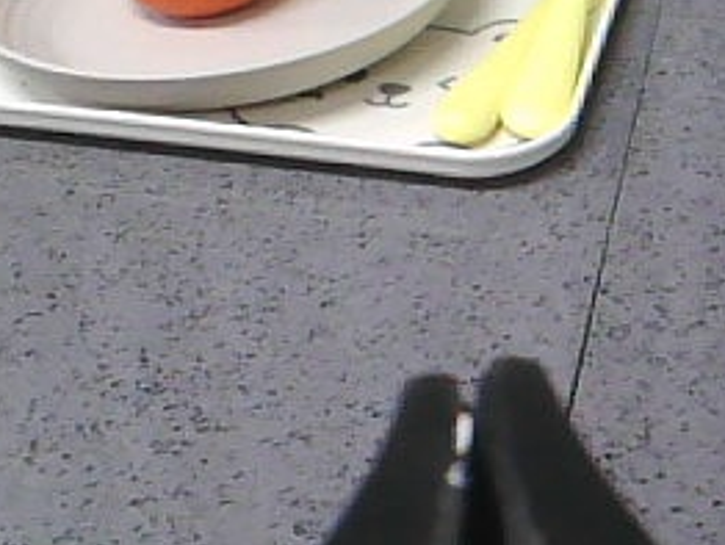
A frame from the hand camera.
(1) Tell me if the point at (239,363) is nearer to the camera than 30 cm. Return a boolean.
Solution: false
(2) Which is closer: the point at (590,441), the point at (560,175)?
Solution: point at (590,441)
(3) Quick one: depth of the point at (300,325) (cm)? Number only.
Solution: 39.2
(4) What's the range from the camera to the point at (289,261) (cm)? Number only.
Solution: 41.6
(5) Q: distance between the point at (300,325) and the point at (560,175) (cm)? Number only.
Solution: 10.5
